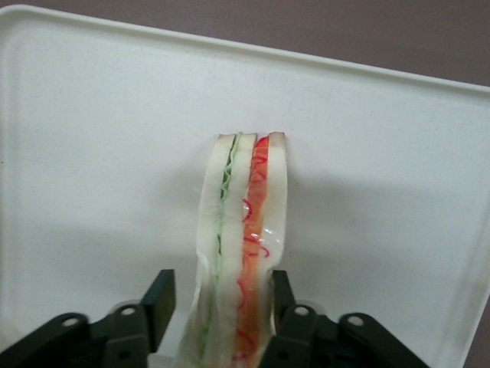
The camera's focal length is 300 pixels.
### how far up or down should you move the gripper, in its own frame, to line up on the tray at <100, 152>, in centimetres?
The TCP, moving up or down in gripper coordinates to center on the tray at <100, 152>, needs to go 6.8 centimetres up.

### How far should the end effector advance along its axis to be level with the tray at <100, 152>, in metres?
Measured along the approach axis, the fingertips are short of the tray at <100, 152> by 0.063 metres.

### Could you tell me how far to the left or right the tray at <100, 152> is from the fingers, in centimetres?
For the fingers to line up with the tray at <100, 152>, the hand should shift 9.3 centimetres to the left.

